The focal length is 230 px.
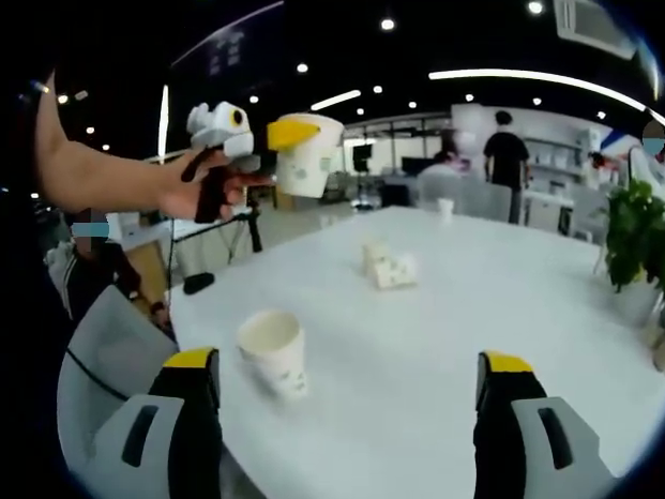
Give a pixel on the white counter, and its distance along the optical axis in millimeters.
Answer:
(495, 315), 318 millimeters

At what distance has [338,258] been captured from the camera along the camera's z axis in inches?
25.08

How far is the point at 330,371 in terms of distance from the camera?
0.897 feet

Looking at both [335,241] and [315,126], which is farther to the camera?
[335,241]

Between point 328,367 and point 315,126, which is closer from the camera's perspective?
point 315,126

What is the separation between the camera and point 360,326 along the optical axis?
1.174ft

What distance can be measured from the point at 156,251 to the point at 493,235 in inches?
86.70

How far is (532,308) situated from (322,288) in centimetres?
44.9

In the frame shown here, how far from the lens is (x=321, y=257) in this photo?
65.6 centimetres

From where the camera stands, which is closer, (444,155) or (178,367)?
(178,367)

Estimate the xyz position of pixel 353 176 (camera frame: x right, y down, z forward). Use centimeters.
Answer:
(49.7, -175.0, 520.0)

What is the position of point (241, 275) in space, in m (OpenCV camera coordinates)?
(-0.250, 0.071, 0.584)

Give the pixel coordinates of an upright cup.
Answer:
(274, 351)

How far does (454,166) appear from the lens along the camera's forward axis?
2.454 m

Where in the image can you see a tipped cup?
[386, 263]

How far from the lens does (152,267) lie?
56.81 inches

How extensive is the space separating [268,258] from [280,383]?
501 millimetres

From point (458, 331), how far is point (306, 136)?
0.345 meters

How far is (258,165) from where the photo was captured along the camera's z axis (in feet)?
0.732

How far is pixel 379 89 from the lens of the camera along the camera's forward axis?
11.011ft

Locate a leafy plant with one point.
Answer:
[639, 240]
